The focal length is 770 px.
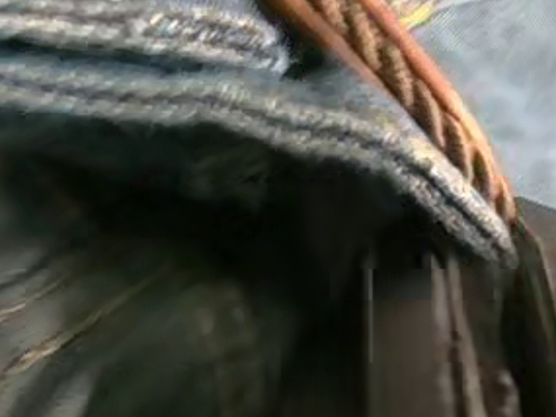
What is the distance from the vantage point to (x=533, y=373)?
0.207ft

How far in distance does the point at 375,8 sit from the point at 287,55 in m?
0.01

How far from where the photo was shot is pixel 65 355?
0.09 m

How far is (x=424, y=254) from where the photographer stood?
0.07 metres

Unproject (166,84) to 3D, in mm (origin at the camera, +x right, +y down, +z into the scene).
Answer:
(-9, -10, 66)

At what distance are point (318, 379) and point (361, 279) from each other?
11 mm

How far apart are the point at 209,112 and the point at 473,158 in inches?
1.02

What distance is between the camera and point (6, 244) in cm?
9.5

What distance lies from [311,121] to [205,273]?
0.117 feet

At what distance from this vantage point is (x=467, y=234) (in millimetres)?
72

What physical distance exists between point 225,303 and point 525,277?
1.53 inches

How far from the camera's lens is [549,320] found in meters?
0.06

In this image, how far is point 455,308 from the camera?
66 mm

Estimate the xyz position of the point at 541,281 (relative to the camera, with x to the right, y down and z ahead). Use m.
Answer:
(0.024, 0.007, 0.067)

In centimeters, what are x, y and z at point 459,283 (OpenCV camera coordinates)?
(1.7, 0.7, 7.0)

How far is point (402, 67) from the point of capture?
7.5cm

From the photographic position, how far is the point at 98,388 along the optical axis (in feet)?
0.30
